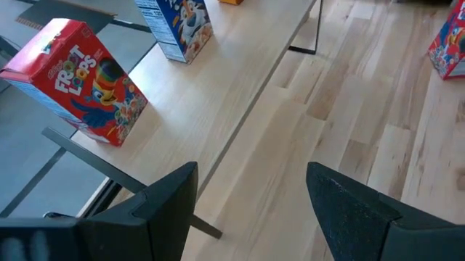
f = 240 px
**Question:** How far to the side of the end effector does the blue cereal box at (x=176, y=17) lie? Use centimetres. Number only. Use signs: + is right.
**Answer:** -7.9

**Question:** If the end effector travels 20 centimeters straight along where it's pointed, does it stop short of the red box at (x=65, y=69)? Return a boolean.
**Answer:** False

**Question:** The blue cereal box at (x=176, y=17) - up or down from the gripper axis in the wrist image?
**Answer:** up

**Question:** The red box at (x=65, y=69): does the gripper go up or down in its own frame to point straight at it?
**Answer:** up

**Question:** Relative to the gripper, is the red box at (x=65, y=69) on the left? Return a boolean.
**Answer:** True

